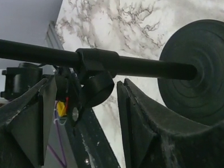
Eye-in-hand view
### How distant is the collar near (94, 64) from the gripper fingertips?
1.4 cm

